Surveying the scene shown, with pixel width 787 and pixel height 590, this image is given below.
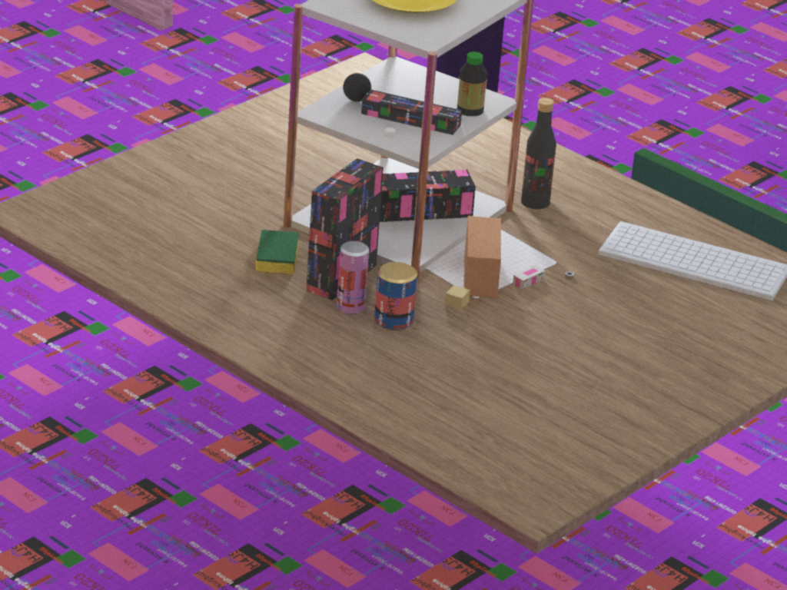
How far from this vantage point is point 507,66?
25.453 feet

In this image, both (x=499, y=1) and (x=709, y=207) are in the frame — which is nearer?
(x=499, y=1)

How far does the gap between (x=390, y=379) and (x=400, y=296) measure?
0.182 m

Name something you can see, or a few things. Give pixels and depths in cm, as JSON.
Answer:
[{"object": "sponge", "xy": [277, 252], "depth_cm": 513.5}, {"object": "can", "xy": [395, 296], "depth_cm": 493.3}]

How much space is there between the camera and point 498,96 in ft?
17.328

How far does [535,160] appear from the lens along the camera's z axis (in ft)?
17.562

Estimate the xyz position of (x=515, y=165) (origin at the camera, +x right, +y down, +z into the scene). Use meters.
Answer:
(0.244, -0.259, 5.338)

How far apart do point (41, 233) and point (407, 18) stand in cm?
83.7

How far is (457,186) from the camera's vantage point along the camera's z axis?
528.9 cm

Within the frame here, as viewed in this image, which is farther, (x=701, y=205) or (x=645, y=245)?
(x=701, y=205)

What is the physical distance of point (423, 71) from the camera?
5.353m

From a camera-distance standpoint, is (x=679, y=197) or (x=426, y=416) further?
(x=679, y=197)

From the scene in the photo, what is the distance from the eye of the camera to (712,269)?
521.3 centimetres

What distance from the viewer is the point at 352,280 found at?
497.1cm

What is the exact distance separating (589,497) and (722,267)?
83.5 centimetres

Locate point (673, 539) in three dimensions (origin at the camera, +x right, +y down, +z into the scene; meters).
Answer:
(0.612, 0.534, 5.817)

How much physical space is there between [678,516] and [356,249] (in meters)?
1.301

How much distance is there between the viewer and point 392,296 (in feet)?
16.190
